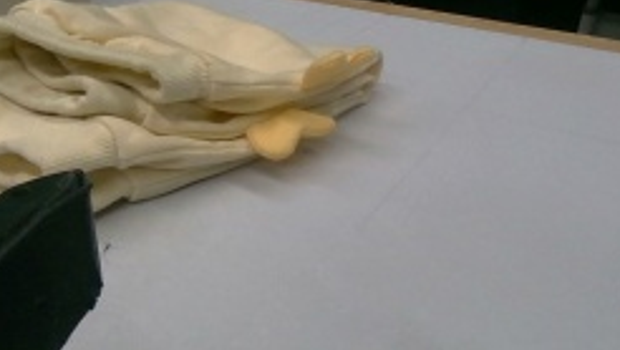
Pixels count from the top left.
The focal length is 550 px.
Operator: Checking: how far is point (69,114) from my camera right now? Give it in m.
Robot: 0.224m
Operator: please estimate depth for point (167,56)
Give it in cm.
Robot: 22.8cm
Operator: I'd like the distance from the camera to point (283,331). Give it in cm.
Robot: 18.0cm
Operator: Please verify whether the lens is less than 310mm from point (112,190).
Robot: yes
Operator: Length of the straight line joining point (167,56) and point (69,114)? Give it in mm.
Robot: 46mm
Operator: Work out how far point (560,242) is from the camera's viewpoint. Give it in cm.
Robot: 21.8cm
